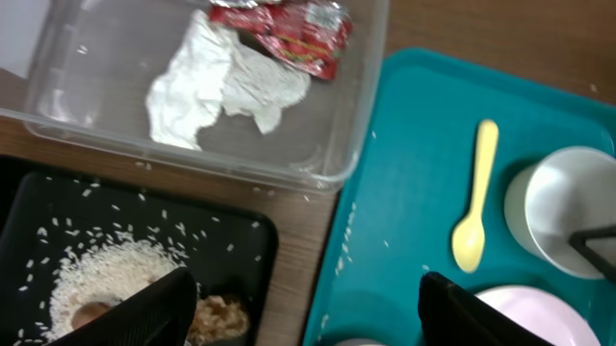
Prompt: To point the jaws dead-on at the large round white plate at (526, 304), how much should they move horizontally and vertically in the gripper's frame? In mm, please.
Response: Right by 223 mm, then down by 186 mm

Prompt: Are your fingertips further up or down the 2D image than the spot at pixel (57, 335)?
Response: Up

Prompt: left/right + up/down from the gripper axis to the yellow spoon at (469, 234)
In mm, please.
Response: Right by 163 mm, then down by 122 mm

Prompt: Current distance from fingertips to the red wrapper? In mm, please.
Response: About 278 mm

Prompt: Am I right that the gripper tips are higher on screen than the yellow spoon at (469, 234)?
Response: No

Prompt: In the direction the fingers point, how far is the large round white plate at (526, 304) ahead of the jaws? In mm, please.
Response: About 155 mm

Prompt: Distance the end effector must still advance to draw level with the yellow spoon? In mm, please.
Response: About 185 mm

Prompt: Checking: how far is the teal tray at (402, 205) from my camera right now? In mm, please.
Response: About 325 mm

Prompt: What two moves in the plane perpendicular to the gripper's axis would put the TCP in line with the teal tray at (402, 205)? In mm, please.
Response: Right by 98 mm, then down by 100 mm

